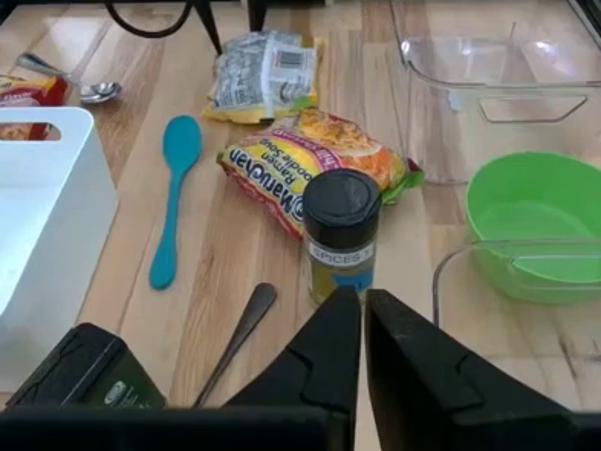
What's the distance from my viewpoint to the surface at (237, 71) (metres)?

0.489

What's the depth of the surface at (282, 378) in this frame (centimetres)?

6.5

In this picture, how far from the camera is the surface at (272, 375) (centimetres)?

6.6

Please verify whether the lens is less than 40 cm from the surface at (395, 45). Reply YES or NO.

NO

